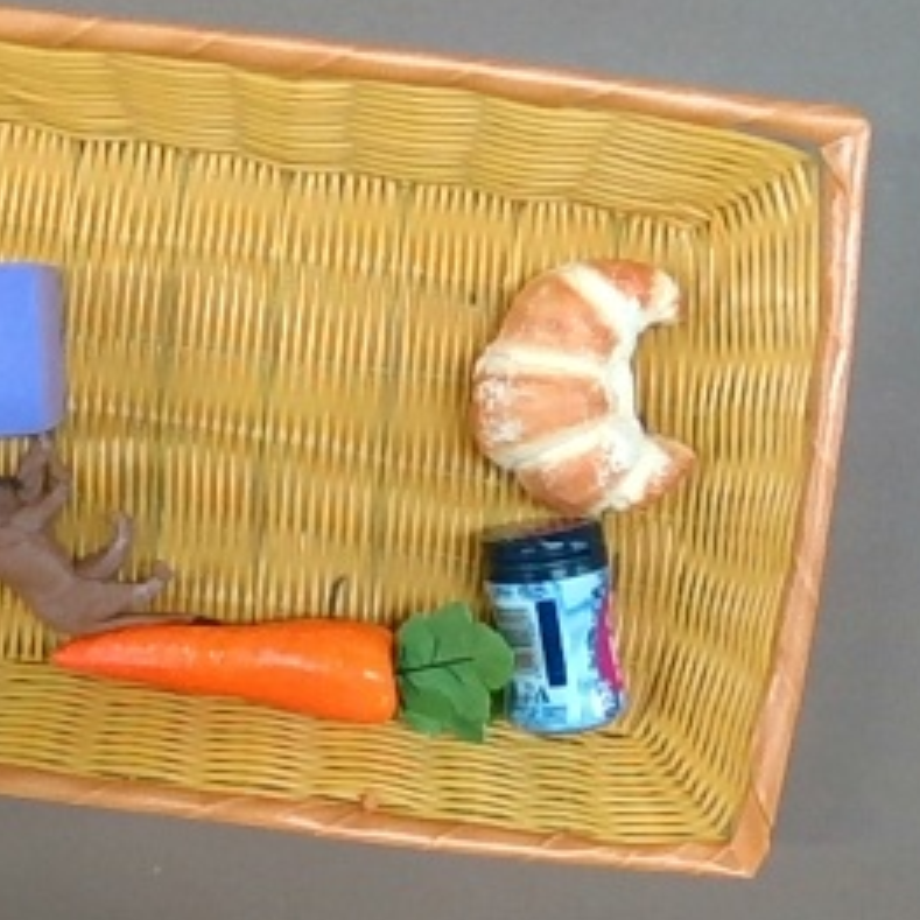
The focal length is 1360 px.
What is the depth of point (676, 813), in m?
0.54
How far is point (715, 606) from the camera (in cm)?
54.6
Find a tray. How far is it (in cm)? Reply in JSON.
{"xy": [792, 484], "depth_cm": 50.5}
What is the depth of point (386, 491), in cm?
55.7
